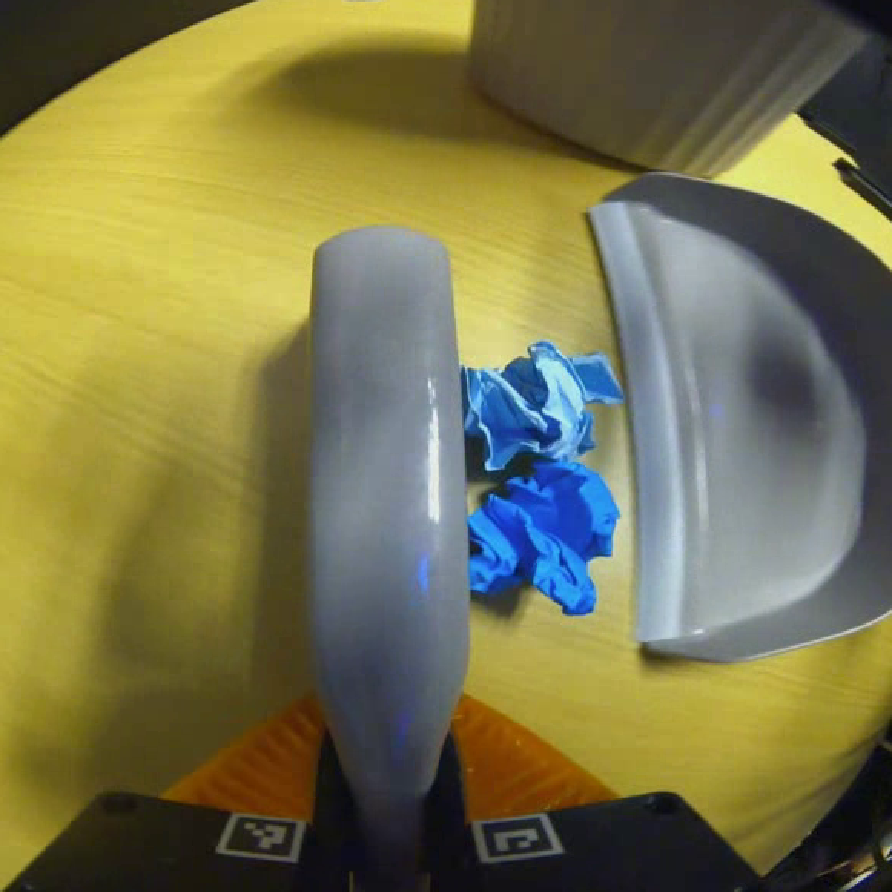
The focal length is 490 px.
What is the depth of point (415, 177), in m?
0.18
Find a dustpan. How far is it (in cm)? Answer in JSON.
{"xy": [776, 421], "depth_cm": 16.9}
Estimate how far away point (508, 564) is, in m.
0.13
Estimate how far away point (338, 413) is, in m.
0.11
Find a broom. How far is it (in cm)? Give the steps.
Position in the image: (386, 496)
Endpoints: (309, 622), (469, 622)
Apparent span = 469 - 309 = 160 px
Real span: about 3.5 cm
Depth = focal length * real span / apparent span = 490 * 3.5 / 160 = 10.7 cm
